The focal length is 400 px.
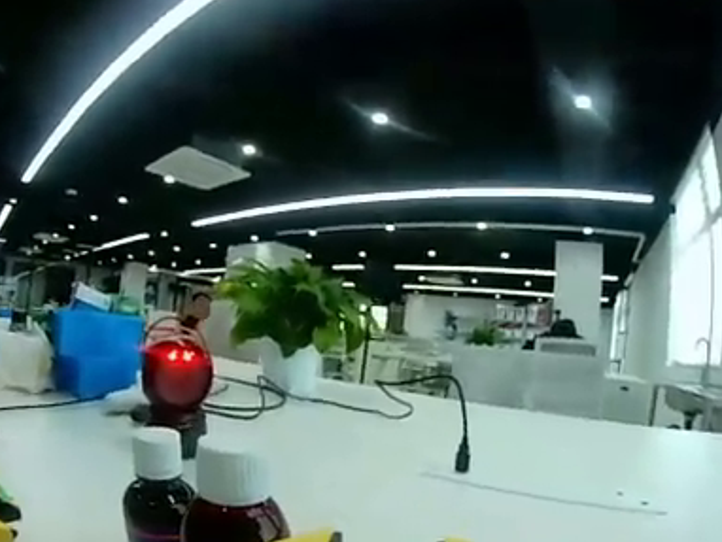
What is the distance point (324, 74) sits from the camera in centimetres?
287.4

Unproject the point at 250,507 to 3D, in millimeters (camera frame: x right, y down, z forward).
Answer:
(-45, 87, 128)

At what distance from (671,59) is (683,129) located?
856 millimetres

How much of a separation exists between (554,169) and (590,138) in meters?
0.585

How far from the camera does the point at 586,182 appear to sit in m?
3.597

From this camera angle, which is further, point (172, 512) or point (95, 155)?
point (95, 155)

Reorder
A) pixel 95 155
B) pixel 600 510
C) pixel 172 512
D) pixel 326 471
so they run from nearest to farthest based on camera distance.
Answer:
pixel 172 512
pixel 600 510
pixel 326 471
pixel 95 155

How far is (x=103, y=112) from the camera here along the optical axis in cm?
317.1

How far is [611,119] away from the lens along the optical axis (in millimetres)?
2696

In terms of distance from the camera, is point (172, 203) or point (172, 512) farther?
point (172, 203)

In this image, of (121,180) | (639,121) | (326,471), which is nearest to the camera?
(326,471)

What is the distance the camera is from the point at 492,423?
731 mm

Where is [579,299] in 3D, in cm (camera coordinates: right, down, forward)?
(280.5, 28.0, 461.3)

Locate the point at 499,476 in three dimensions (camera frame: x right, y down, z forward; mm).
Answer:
(168, 247, 416)

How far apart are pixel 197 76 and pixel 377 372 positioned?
3241 mm

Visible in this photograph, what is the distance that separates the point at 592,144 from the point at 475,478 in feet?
11.697

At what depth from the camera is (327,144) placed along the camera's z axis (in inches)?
149.92

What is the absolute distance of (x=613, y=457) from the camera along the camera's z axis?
48.5cm

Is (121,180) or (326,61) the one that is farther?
(121,180)

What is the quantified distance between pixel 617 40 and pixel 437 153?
2.049 m

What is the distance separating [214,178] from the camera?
428.2cm

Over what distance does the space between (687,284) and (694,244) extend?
383mm

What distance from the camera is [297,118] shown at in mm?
3428
